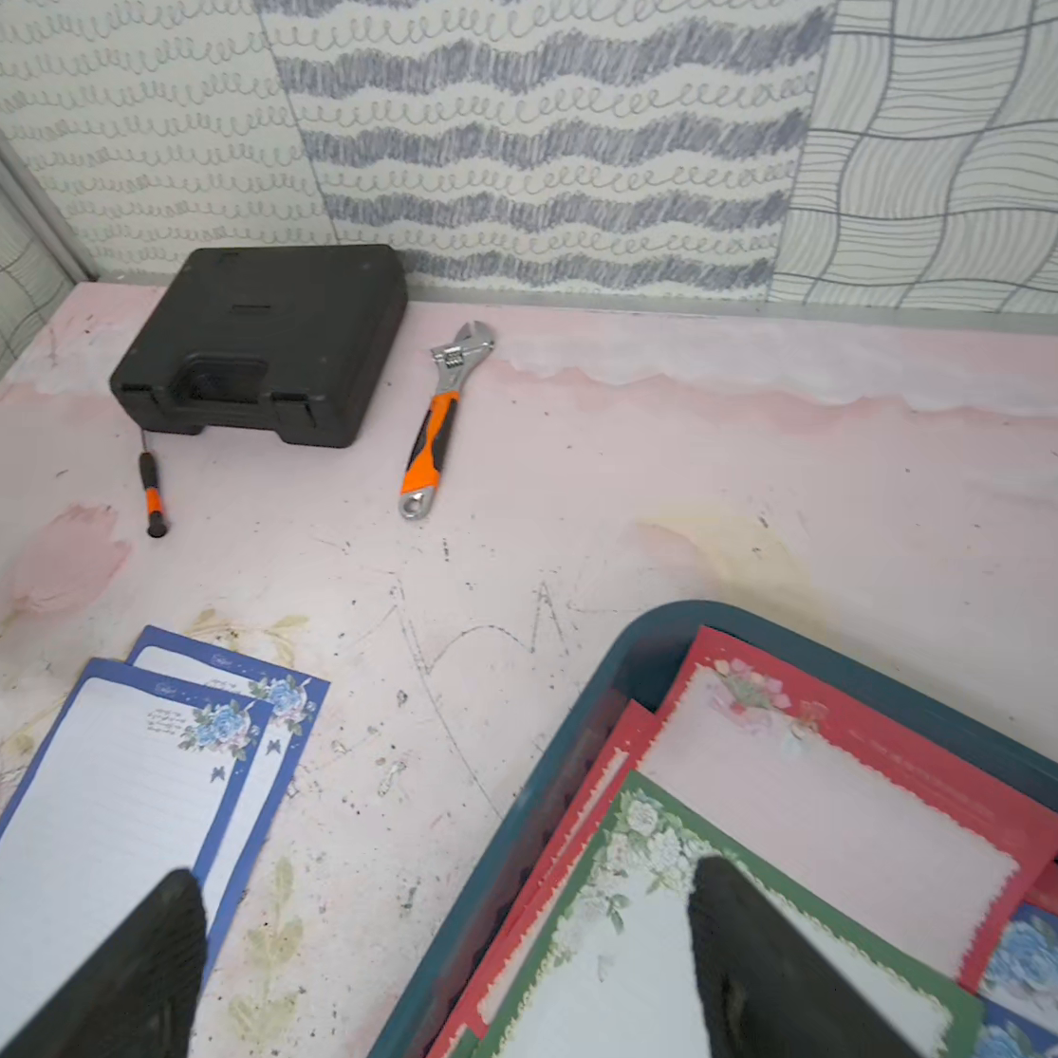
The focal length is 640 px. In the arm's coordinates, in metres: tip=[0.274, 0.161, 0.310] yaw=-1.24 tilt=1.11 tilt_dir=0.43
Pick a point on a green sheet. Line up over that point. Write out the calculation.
Green sheet: pixel (621, 964)
Spot straight below the gripper: (550, 998)
Gap right in the image ≈ 0.036 m
Gap up in the image ≈ 0.014 m
Image right, in the arm's axes = (cos(yaw), sin(yaw)) = (cos(-1.24), sin(-1.24)) = (0.325, -0.946)
Image up, in the arm's axes = (-sin(yaw), cos(yaw)) = (0.946, 0.325)
Move = gap right * image right + gap up * image up = 0.036 * (0.325, -0.946) + 0.014 * (0.946, 0.325) = (0.025, -0.030) m
Goal = tip + move = (0.274, 0.161) + (0.025, -0.030) = (0.299, 0.131) m
Distance to move = sqrt(0.025^2 + (-0.030)^2) = 0.039 m
Lined up already (within 0.02 m)? 0.039 >= 0.02, so no
